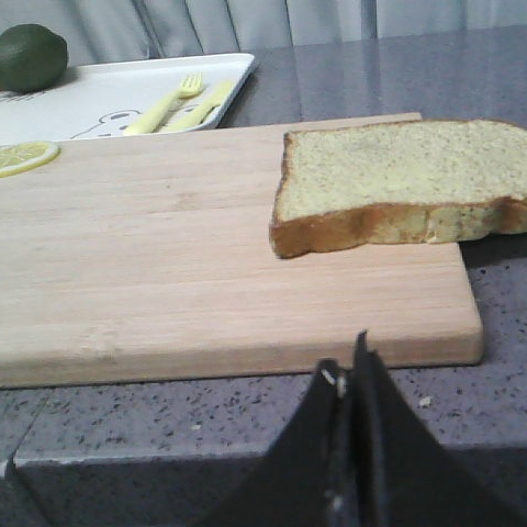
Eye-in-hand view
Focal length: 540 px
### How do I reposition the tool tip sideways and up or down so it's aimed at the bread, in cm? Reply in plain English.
It needs 3.1 centimeters to the right and 1.0 centimeters up.

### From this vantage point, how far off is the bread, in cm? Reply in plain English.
The bread sits about 26.5 centimeters away.

